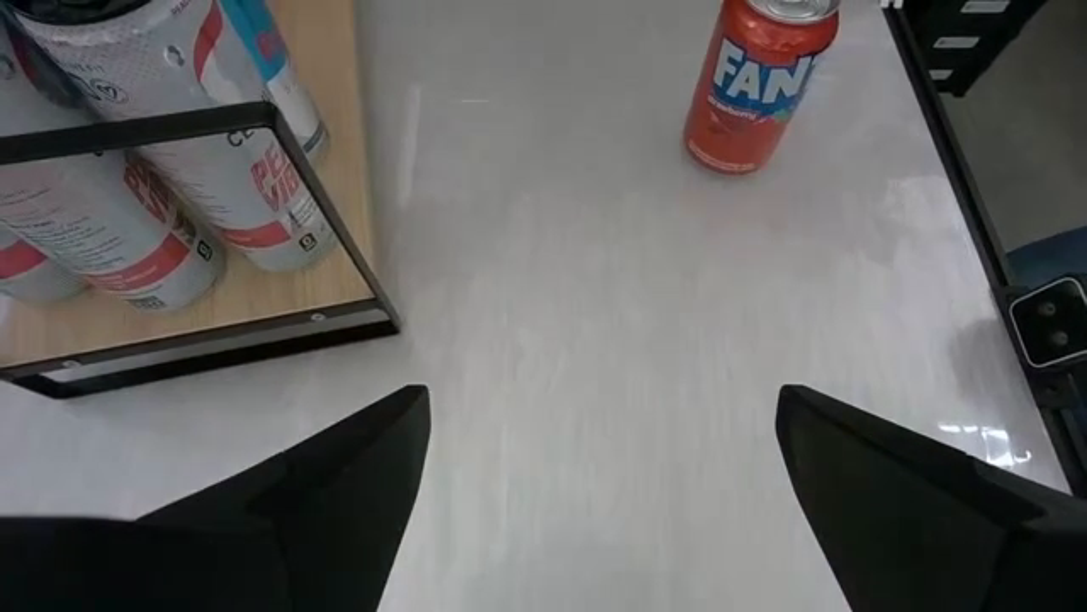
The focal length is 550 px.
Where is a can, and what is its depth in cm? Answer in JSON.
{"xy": [775, 34], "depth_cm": 28.9}
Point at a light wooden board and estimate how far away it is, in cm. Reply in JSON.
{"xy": [89, 323], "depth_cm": 28.5}
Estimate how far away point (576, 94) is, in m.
0.421
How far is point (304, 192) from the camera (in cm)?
26.4
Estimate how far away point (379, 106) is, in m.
0.413
